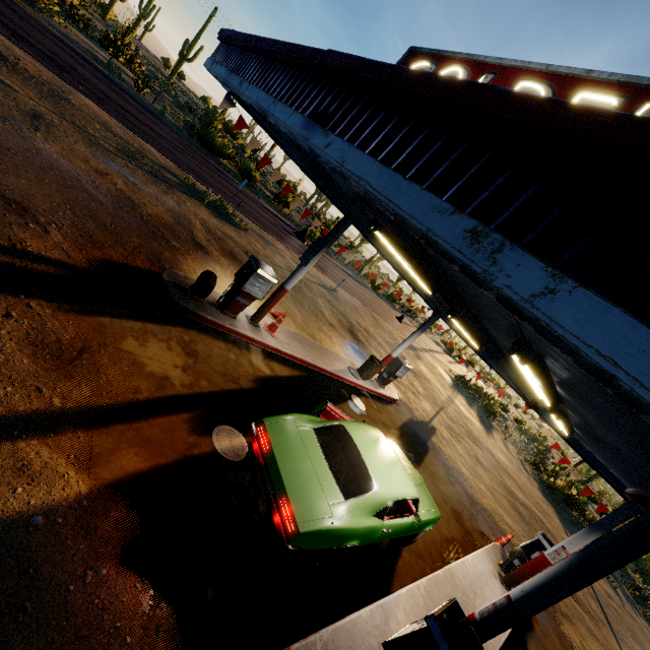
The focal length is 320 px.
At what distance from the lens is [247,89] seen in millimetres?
4543

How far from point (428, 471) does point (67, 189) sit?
13099 millimetres

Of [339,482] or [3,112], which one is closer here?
[339,482]

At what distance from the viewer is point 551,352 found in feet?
10.5

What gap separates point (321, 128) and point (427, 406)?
17724 millimetres

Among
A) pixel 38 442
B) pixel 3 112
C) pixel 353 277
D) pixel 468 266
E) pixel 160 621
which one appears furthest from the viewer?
pixel 353 277

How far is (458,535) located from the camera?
9312 mm

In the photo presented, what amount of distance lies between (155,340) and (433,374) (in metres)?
25.5

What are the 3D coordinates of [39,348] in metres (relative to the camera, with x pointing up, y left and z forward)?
(-0.31, 3.67, 4.17)

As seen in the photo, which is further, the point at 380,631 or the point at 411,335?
the point at 411,335

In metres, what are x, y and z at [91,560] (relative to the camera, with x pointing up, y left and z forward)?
(-2.19, 2.17, 3.03)

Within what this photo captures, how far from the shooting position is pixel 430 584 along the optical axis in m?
6.27

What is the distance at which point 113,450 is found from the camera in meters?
3.91

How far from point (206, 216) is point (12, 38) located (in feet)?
27.5

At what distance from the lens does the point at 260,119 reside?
7.93m

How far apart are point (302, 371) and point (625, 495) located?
10.2 m

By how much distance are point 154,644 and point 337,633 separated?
228 cm

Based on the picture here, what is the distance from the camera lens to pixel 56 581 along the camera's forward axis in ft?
9.00

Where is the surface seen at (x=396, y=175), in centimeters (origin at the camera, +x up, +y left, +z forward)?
(96, -46, 208)

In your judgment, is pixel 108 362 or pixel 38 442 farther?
pixel 108 362

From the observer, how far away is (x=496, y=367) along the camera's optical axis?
13664 mm

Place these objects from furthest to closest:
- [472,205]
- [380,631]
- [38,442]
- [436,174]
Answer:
[380,631]
[38,442]
[436,174]
[472,205]

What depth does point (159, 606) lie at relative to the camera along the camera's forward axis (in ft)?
10.4
